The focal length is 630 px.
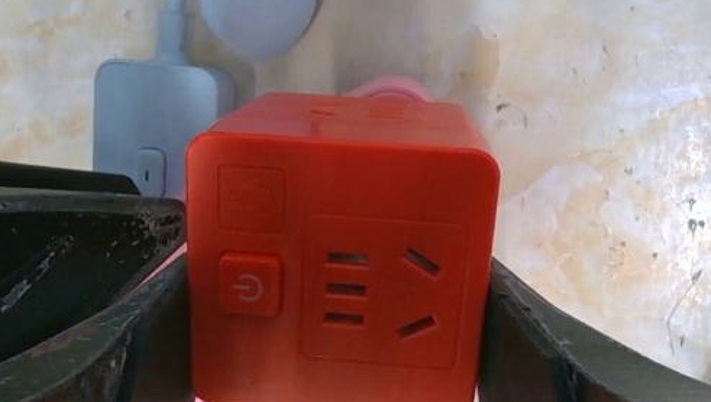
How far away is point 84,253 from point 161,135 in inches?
2.44

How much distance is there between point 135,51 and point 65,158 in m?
0.056

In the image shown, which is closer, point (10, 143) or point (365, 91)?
point (365, 91)

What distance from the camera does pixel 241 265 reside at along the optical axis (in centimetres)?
11.9

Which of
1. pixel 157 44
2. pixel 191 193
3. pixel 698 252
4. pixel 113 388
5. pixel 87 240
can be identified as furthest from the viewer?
pixel 157 44

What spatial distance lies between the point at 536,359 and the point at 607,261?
5.17 inches

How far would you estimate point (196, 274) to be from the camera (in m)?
0.122

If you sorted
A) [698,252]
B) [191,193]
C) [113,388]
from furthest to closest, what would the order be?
1. [698,252]
2. [191,193]
3. [113,388]

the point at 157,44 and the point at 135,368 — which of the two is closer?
the point at 135,368

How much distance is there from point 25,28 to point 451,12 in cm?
17.1

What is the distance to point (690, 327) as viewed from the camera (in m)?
0.212

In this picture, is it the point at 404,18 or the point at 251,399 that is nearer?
the point at 251,399

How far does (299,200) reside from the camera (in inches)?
4.58

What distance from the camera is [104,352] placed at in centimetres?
8.8

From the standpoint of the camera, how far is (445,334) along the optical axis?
0.399 ft

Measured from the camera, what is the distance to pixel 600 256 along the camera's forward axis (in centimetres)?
21.4

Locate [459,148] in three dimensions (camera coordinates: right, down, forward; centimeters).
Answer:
(1.9, -1.0, 11.3)

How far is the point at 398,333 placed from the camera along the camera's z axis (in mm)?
122

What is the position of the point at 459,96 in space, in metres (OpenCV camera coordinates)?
(0.036, -0.036, 0.214)

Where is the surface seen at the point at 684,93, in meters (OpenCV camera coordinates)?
(0.105, -0.034, 0.197)

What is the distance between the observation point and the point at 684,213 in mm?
205

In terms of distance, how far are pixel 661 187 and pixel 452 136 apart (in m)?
0.117

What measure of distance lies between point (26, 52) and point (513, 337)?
9.12 inches
